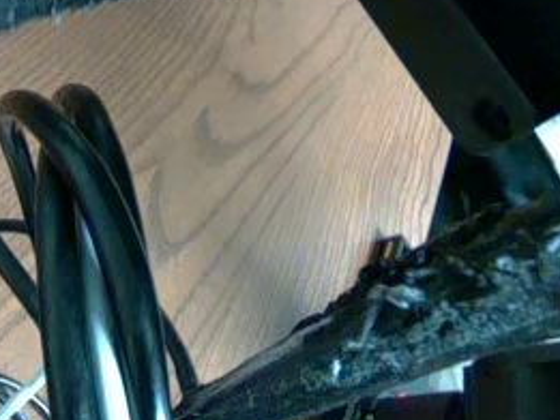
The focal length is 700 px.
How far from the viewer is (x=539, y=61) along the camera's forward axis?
11.6 cm

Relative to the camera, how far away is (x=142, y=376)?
0.076 meters

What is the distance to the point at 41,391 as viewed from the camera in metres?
0.311

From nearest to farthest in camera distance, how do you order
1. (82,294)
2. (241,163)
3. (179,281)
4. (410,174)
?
(82,294), (179,281), (241,163), (410,174)

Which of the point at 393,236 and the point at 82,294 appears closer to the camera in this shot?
the point at 82,294

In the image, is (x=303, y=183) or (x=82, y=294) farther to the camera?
(x=303, y=183)

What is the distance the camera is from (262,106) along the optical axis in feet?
1.811

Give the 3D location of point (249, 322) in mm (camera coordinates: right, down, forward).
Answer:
(-21, 73, 459)

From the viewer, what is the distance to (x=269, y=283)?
19.28 inches

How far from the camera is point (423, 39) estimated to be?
13.1 centimetres

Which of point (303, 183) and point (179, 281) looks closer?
point (179, 281)

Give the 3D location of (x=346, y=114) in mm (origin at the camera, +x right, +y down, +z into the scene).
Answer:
(57, -87, 666)

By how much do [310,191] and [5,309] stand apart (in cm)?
31.0

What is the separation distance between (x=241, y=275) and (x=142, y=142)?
112 millimetres

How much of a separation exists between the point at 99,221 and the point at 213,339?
1.172 ft

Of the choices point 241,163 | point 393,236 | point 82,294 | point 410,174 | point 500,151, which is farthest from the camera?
point 410,174

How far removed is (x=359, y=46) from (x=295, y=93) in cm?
16.9

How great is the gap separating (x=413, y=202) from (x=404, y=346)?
2.165 feet

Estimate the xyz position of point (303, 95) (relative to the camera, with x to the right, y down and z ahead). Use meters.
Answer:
(0.017, -0.097, 0.611)

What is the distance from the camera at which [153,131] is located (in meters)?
0.435

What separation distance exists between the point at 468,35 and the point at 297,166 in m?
0.442

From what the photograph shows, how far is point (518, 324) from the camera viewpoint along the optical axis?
78mm

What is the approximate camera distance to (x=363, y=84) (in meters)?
0.717
